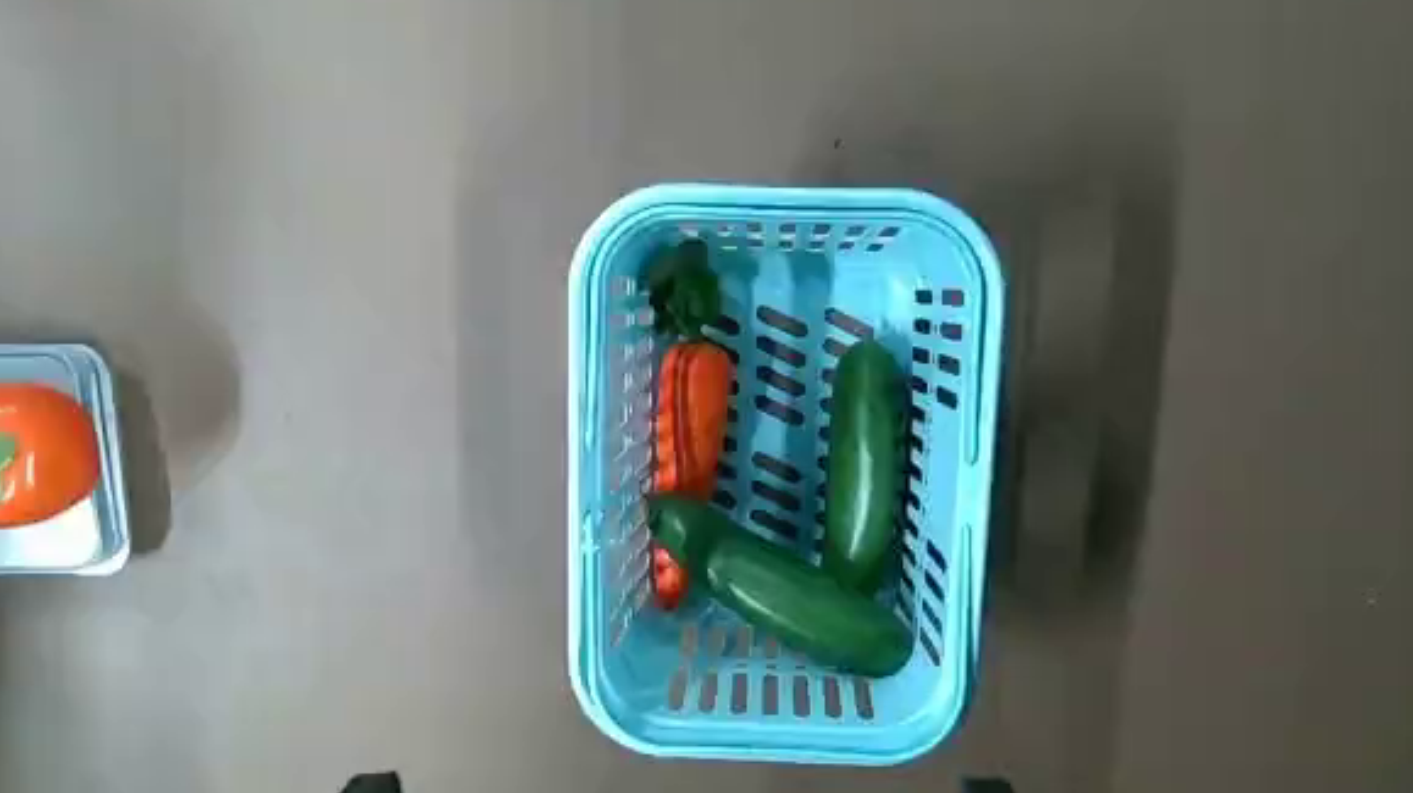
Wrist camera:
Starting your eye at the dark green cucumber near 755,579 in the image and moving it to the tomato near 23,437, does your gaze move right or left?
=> left
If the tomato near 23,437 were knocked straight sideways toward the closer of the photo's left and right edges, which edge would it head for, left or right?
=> left
